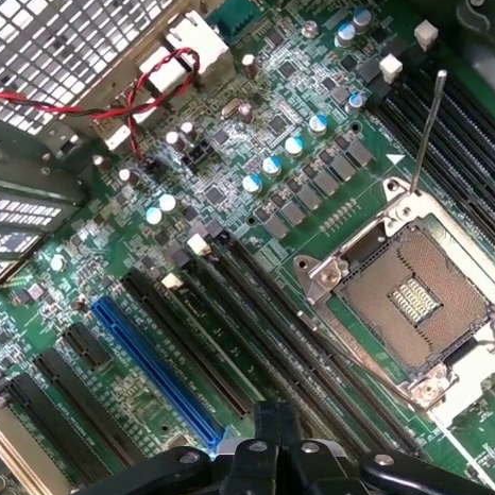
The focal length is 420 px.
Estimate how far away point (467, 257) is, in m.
0.197
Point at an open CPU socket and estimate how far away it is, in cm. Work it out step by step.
Location: (415, 297)
Opposite edges: (379, 340), (480, 248)
Apparent size = sqrt((480 - 379)**2 + (340 - 248)**2) = 137 px
Physical size ~ 6.4 cm
Depth = focal length * physical size / apparent size = 420 * 6.4 / 137 = 19.6 cm
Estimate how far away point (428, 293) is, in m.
0.198
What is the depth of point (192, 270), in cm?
19.4
